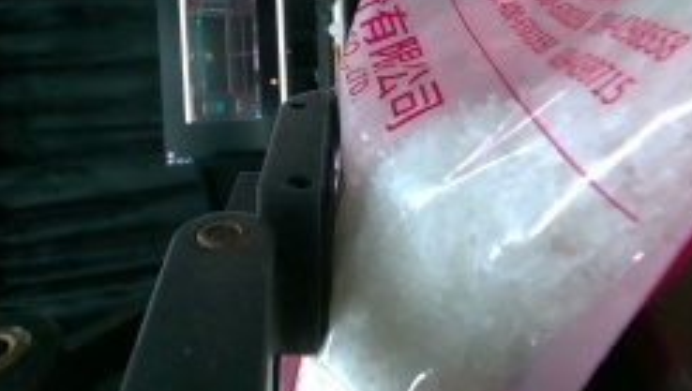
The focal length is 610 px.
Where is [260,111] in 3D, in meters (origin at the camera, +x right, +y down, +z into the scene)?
(-0.243, -0.242, 1.733)

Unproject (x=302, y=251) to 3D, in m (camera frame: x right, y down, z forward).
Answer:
(-0.006, 0.008, 0.087)

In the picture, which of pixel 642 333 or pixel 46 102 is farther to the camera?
pixel 46 102

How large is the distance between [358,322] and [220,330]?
27 millimetres

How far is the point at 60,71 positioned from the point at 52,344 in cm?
227.0

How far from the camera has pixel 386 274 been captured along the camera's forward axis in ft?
0.270

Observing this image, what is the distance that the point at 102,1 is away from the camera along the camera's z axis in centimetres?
202.0

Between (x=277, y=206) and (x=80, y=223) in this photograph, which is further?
(x=80, y=223)

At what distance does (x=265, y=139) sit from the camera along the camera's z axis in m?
1.754

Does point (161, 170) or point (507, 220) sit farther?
point (161, 170)

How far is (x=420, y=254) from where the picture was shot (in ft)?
0.259

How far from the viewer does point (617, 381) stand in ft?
0.230

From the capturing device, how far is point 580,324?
64mm

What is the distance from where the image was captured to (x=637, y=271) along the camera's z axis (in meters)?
0.062

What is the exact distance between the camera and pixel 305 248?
0.284 feet

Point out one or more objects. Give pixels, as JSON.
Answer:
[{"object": "bag", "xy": [552, 156]}]

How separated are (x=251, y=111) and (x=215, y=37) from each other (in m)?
0.227

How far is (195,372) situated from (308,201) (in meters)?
0.035
